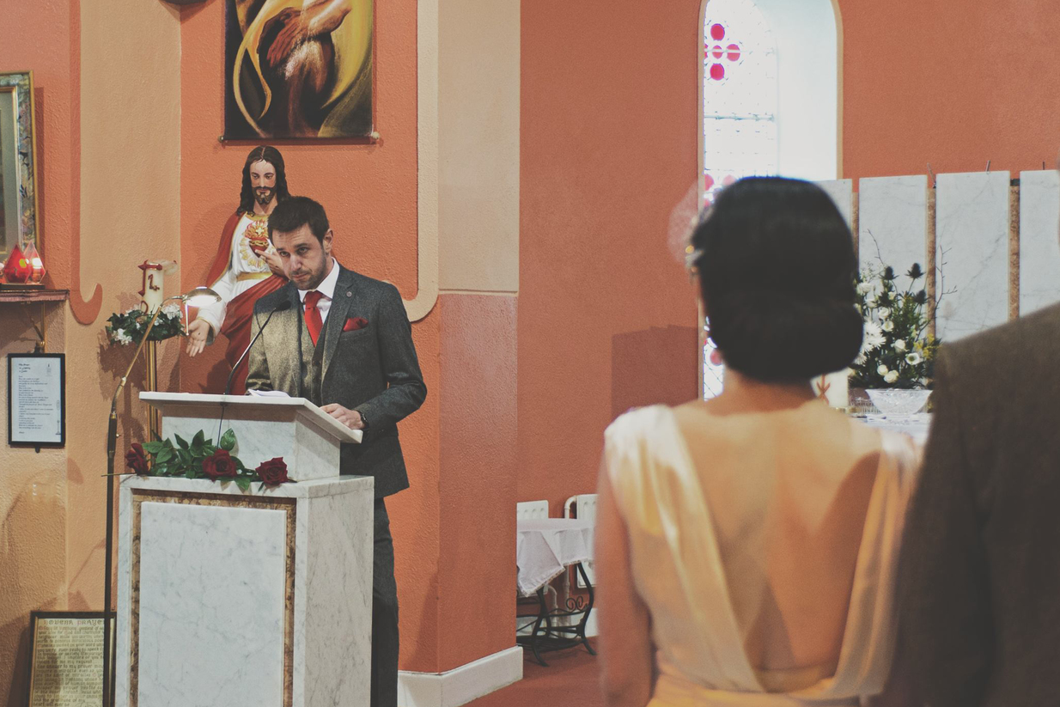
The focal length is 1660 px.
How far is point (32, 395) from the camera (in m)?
6.453
